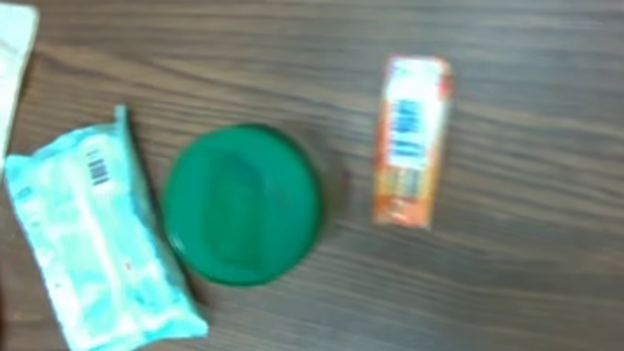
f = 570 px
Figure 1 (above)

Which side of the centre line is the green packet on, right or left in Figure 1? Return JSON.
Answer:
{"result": "left"}
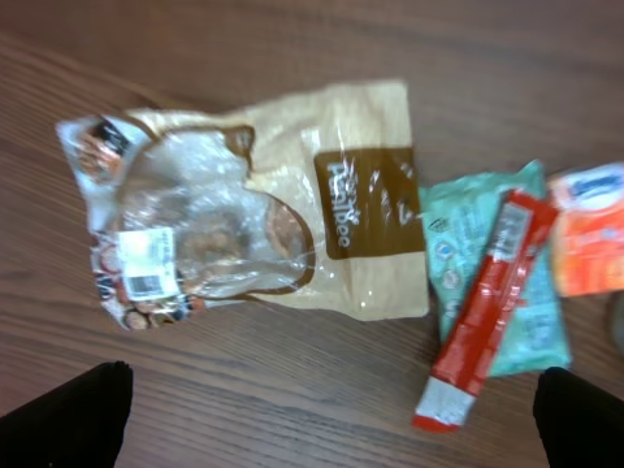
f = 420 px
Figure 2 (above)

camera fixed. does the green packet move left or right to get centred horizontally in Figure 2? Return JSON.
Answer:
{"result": "left"}
